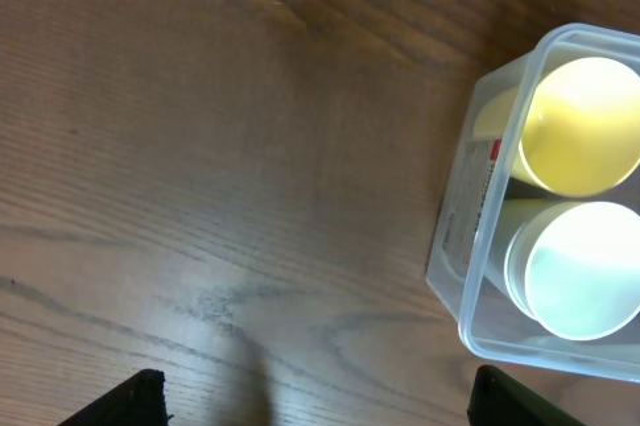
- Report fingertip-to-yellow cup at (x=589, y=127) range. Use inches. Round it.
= 11
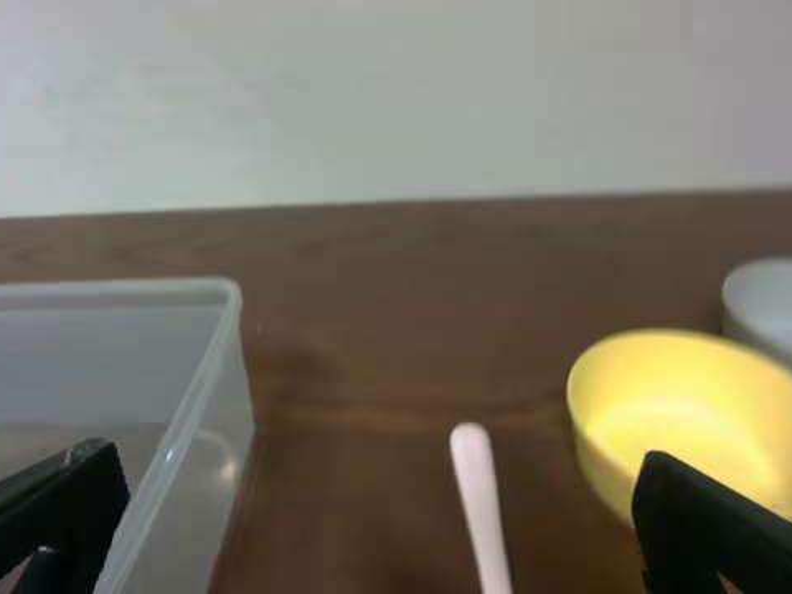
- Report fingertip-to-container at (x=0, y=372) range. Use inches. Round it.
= 14
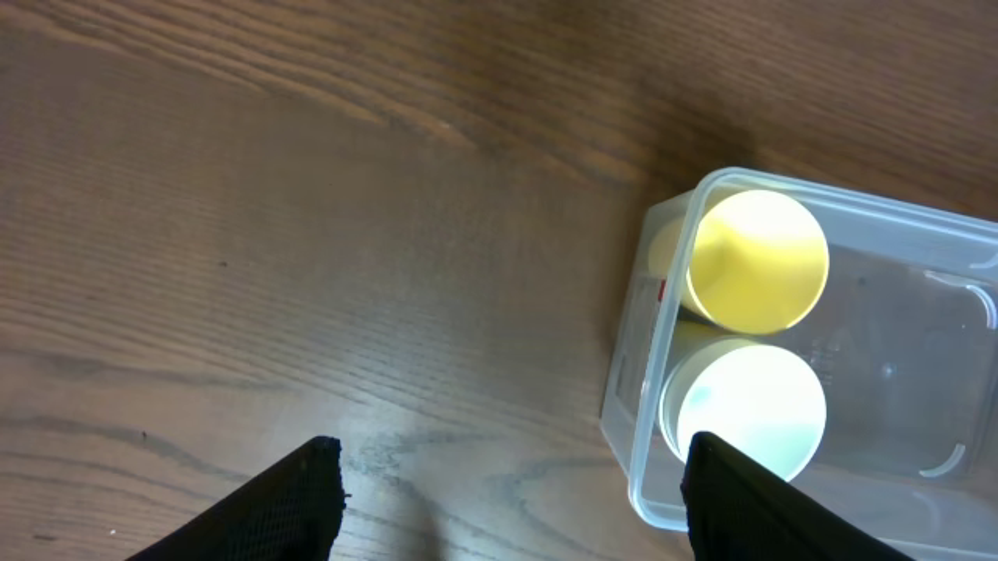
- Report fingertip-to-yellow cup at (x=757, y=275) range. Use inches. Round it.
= 11
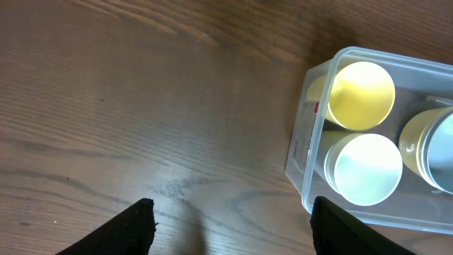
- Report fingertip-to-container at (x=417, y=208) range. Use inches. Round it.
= 17
